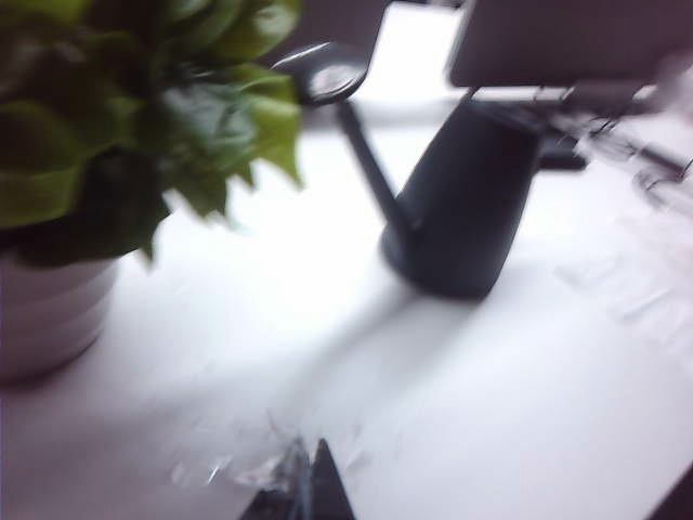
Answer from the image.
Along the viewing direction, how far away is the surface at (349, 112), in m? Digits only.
0.316

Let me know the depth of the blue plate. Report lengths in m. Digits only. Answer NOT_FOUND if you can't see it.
NOT_FOUND

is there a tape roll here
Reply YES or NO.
NO

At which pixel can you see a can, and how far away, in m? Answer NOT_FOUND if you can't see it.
(466, 207), 0.443 m

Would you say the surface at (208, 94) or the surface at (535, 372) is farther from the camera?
surface at (535, 372)

